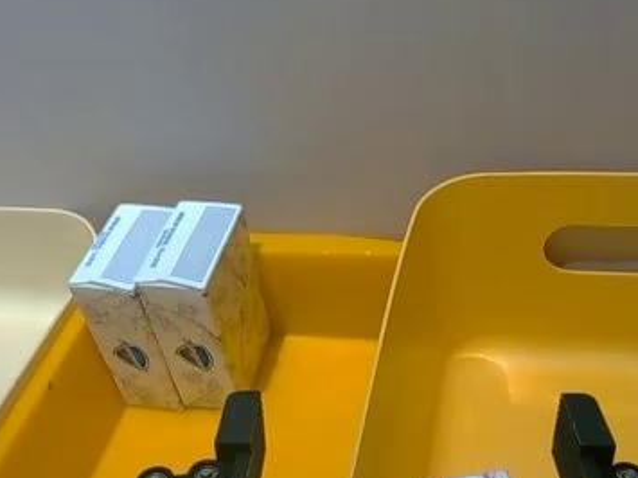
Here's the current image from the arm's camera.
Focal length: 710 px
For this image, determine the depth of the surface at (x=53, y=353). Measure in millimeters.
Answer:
353 millimeters
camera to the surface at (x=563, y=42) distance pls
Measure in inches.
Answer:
11.3 inches
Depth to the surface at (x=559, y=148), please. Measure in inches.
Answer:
12.6 inches
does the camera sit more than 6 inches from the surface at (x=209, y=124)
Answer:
yes
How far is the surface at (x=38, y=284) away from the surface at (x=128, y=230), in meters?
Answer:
0.143 meters
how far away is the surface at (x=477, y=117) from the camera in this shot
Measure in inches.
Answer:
12.6 inches
